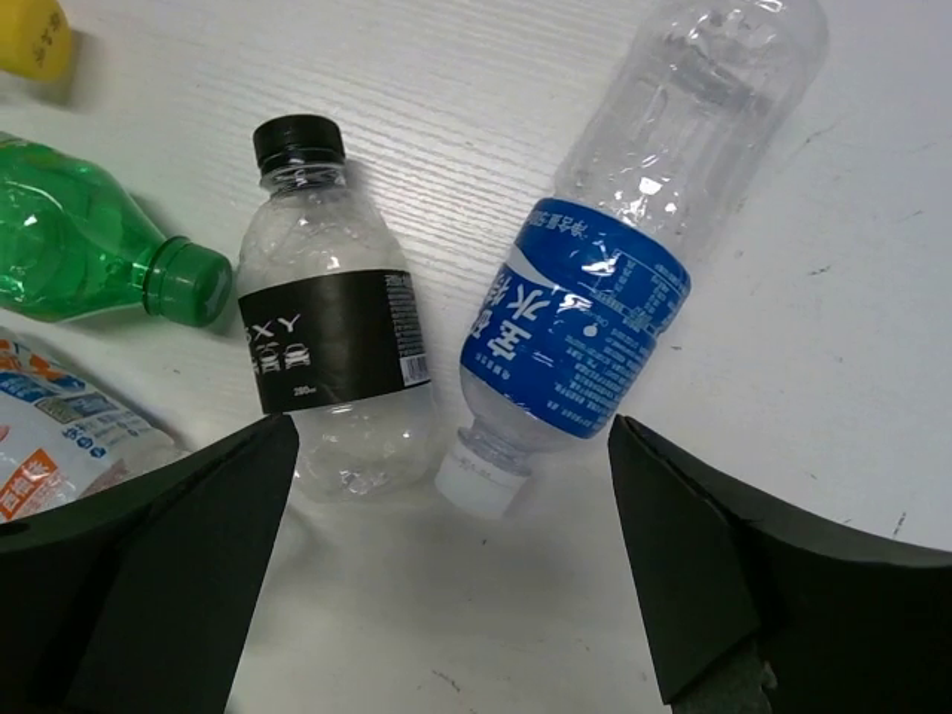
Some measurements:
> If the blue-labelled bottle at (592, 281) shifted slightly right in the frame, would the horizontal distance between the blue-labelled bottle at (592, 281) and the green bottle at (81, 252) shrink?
no
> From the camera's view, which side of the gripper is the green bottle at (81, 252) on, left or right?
left
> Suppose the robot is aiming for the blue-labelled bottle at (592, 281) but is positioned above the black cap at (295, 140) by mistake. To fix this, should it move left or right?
right
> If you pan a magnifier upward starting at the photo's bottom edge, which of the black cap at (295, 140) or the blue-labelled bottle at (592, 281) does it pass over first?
the blue-labelled bottle
